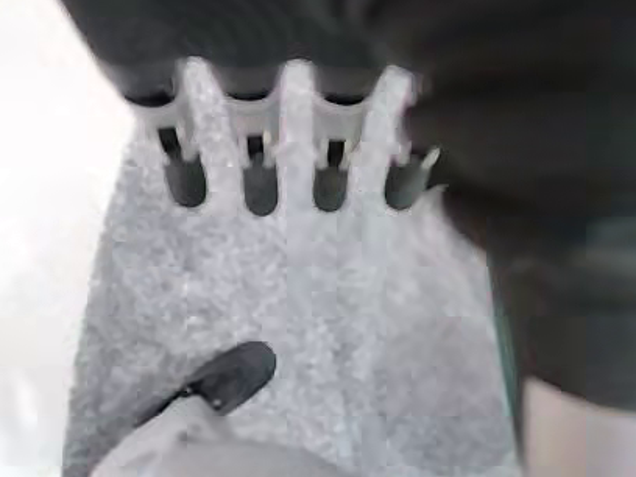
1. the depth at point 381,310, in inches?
About 25.9in.
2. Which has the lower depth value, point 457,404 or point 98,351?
Should be point 98,351.
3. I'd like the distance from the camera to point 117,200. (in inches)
I'd estimate 23.5in.
